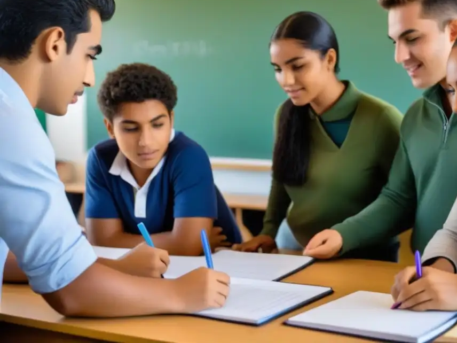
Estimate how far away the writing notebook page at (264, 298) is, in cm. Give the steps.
Edge pixels: (196, 314), (331, 289)
Real span ≈ 27.0 cm
Apparent span = √((331 − 196)² + (314 − 289)²) = 137 px
Focal length ≈ 630 px
Depth = focal length × real span ÷ apparent span = 630 × 27.0 ÷ 137 = 124.2 cm
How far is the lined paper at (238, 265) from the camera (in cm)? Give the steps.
Edge pixels: (170, 259), (311, 262)
Real span ≈ 34.6 cm
Apparent span = √((311 − 170)² + (262 − 259)²) = 141 px
Depth = focal length × real span ÷ apparent span = 630 × 34.6 ÷ 141 = 154.6 cm
